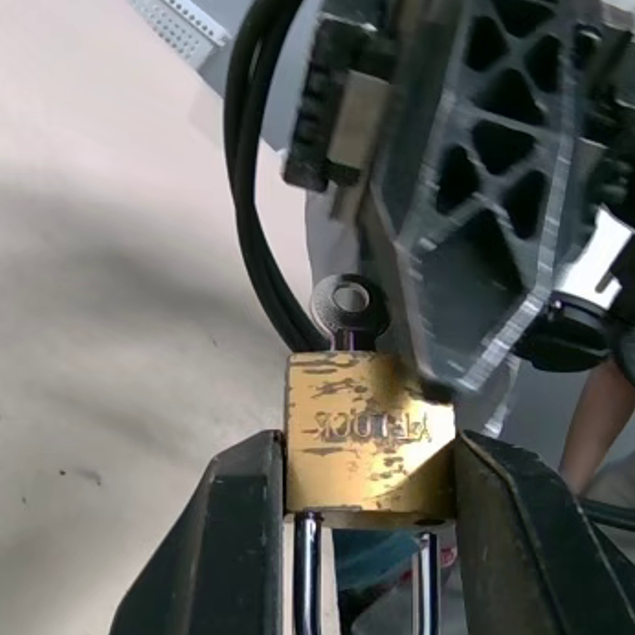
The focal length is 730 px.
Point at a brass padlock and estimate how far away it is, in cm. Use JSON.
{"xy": [367, 454], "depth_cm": 9.6}
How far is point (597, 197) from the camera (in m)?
0.13
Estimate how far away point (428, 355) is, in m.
0.10
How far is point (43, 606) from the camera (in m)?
0.18
